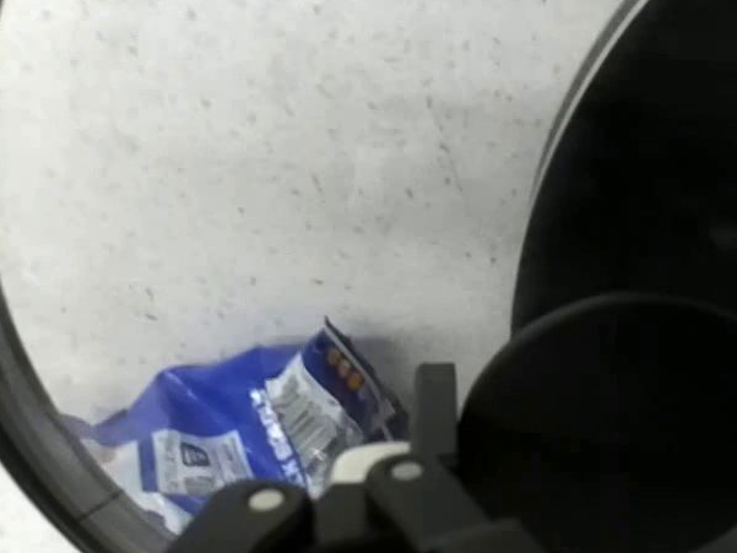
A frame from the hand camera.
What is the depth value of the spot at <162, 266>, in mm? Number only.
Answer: 305
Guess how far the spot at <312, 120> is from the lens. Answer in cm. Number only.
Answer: 28.0
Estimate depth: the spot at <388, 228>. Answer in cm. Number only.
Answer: 29.5
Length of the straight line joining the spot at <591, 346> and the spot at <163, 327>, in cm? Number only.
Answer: 20.3
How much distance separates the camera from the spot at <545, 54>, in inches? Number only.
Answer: 10.5
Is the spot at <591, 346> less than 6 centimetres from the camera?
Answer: No
